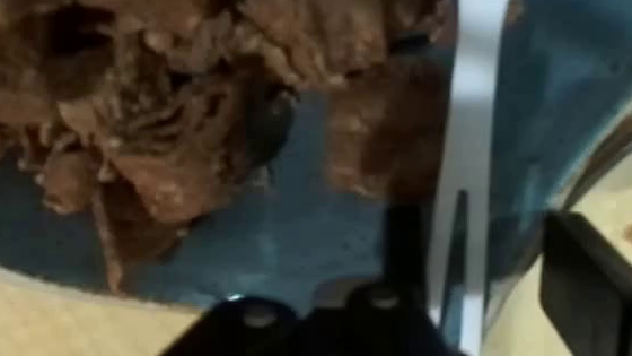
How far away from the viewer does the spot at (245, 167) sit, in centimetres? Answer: 15.2 centimetres
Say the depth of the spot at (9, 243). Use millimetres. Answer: 152 millimetres
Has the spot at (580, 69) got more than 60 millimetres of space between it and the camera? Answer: yep
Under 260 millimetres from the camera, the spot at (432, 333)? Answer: yep
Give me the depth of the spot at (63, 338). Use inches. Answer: 8.8 inches
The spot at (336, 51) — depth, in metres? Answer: 0.134 metres
